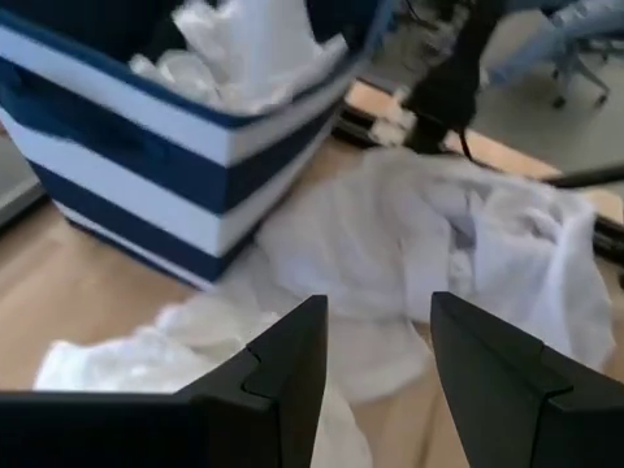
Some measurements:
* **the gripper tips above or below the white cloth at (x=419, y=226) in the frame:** Below.
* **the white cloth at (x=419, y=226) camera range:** 52.1 centimetres.
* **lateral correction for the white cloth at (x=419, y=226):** Right.
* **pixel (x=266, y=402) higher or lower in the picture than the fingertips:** Lower.
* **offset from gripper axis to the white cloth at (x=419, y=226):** 9.0 centimetres to the right / 11.0 centimetres down.
